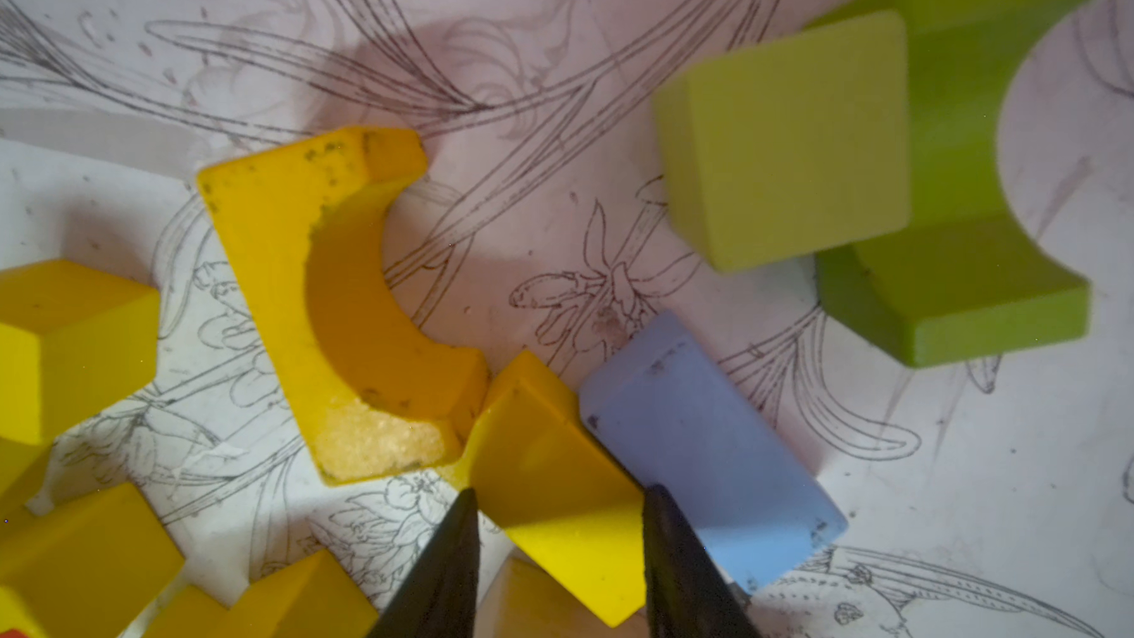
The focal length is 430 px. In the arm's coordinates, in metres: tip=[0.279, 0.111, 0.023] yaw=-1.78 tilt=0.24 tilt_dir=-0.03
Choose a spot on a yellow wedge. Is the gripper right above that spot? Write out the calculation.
Yellow wedge: pixel (541, 464)
Spot straight below the gripper: (562, 510)
Gap right in the picture ≈ -0.004 m
Gap up in the picture ≈ 0.010 m
Picture right, in the arm's axes = (cos(yaw), sin(yaw)) = (cos(-1.78), sin(-1.78)) = (-0.208, -0.978)
Picture up, in the arm's axes = (-sin(yaw), cos(yaw)) = (0.978, -0.208)
Move = gap right * picture right + gap up * picture up = -0.004 * (-0.208, -0.978) + 0.010 * (0.978, -0.208) = (0.011, 0.002) m
New position = tip + move = (0.279, 0.111) + (0.011, 0.002) = (0.290, 0.113) m
Length of the move = sqrt(0.011^2 + 0.002^2) = 0.011 m
Lined up (within 0.02 m)? 0.011 < 0.02, so yes
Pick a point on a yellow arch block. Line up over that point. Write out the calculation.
Yellow arch block: pixel (351, 306)
Spot straight below the gripper: (562, 510)
Gap right in the picture ≈ -0.042 m
Gap up in the picture ≈ 0.045 m
Picture right, in the arm's axes = (cos(yaw), sin(yaw)) = (cos(-1.78), sin(-1.78)) = (-0.208, -0.978)
Picture up, in the arm's axes = (-sin(yaw), cos(yaw)) = (0.978, -0.208)
Move = gap right * picture right + gap up * picture up = -0.042 * (-0.208, -0.978) + 0.045 * (0.978, -0.208) = (0.053, 0.032) m
New position = tip + move = (0.279, 0.111) + (0.053, 0.032) = (0.332, 0.143) m
Length of the move = sqrt(0.053^2 + 0.032^2) = 0.062 m
Lined up before moving (within 0.02 m)? 0.062 >= 0.02, so no
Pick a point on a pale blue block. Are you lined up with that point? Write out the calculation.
Pale blue block: pixel (705, 445)
Spot straight below the gripper: (562, 510)
Gap right in the picture ≈ 0.031 m
Gap up in the picture ≈ 0.016 m
Picture right, in the arm's axes = (cos(yaw), sin(yaw)) = (cos(-1.78), sin(-1.78)) = (-0.208, -0.978)
Picture up, in the arm's axes = (-sin(yaw), cos(yaw)) = (0.978, -0.208)
Move = gap right * picture right + gap up * picture up = 0.031 * (-0.208, -0.978) + 0.016 * (0.978, -0.208) = (0.009, -0.034) m
New position = tip + move = (0.279, 0.111) + (0.009, -0.034) = (0.288, 0.077) m
Length of the move = sqrt(0.009^2 + (-0.034)^2) = 0.035 m
Lined up (within 0.02 m)? 0.035 >= 0.02, so no
